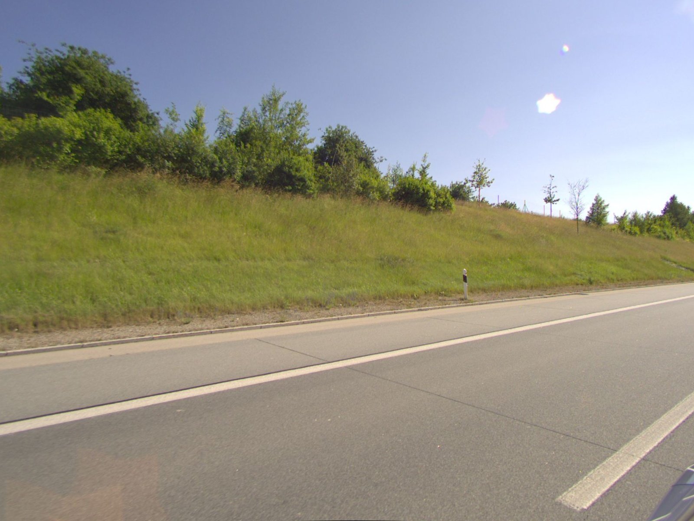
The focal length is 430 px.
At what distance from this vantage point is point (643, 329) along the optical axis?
924 cm

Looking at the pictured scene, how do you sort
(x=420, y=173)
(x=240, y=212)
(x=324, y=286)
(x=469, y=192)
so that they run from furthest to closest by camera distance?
1. (x=469, y=192)
2. (x=420, y=173)
3. (x=240, y=212)
4. (x=324, y=286)

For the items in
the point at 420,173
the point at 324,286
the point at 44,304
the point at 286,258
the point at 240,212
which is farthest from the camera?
the point at 420,173

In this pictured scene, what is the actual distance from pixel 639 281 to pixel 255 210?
26.4 meters

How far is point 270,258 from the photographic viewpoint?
14.6 m

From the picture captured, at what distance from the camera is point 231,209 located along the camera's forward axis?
17.5m

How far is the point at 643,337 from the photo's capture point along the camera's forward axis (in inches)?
324

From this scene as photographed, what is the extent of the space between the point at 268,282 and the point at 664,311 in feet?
38.7

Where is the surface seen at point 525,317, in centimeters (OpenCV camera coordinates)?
(461, 142, 1105)

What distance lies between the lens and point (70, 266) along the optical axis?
34.6ft

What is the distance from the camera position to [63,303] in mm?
9124

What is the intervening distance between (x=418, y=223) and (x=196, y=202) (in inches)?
507

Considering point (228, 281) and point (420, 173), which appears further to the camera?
point (420, 173)

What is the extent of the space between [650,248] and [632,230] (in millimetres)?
13219

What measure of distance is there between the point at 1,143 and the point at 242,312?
11.0 m

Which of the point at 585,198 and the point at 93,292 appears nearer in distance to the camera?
the point at 93,292

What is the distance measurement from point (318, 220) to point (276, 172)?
4.14 metres

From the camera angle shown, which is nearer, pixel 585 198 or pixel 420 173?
pixel 420 173

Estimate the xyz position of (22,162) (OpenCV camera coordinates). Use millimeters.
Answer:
(-11161, -3241, 14995)

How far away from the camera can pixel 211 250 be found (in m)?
13.6

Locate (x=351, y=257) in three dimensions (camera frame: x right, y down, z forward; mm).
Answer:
(189, -118, 16959)

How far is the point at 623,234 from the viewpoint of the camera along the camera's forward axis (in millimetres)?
49736

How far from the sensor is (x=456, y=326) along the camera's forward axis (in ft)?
31.4
